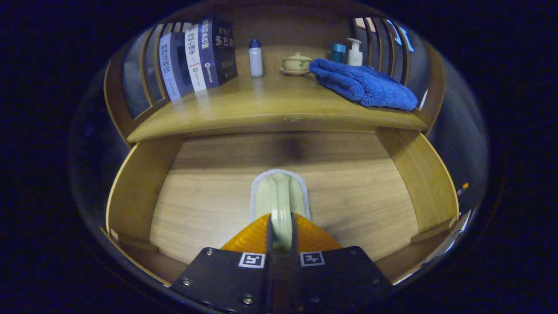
Prompt: What distance is there between the spot at pixel <343, 128> and the lidded ceramic cup at <297, 63>, in cm? A rough figure will do. Reply in plain English.
Response: The straight-line distance between the spot at pixel <343, 128> and the lidded ceramic cup at <297, 63> is 22 centimetres.

Prompt: Guess how far the folded blue towel at <364, 83> is from the lens. Measure in cm. A rough figure will do. Reply in plain English.
Response: The camera's distance to the folded blue towel at <364, 83> comes out to 14 centimetres.

Prompt: Give a pixel on a pale green brush, and its distance along the optical axis in cm.
Response: <281, 196>, 14 centimetres

Prompt: How far into the scene is the spot at pixel <339, 73>, counting from the camera, in cm? A rough figure will do. Reply in plain English.
Response: The spot at pixel <339, 73> has a depth from the camera of 17 centimetres.

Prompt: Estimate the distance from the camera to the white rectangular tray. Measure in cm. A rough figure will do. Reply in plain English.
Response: I can't see the white rectangular tray here.

